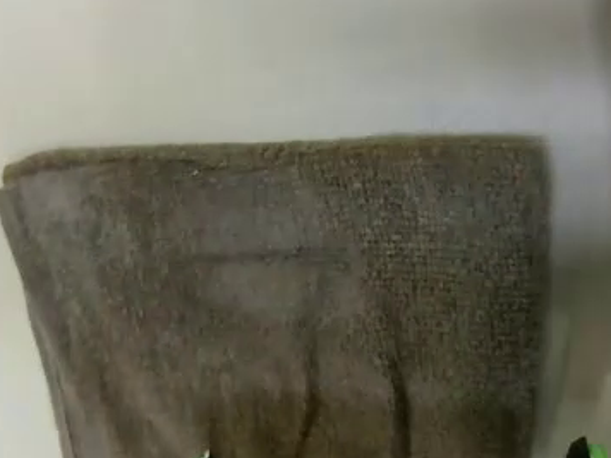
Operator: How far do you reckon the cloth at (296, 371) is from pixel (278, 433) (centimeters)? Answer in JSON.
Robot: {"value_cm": 2.1}
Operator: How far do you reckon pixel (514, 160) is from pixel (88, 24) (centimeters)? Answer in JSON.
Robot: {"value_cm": 12.5}
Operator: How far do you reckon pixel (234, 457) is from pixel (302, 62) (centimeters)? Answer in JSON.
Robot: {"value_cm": 11.2}
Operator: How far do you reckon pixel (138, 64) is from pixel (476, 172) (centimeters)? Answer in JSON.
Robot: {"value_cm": 9.7}
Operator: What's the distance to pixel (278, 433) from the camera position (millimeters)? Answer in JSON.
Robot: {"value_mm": 167}
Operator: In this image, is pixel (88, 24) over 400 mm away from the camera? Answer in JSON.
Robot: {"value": false}
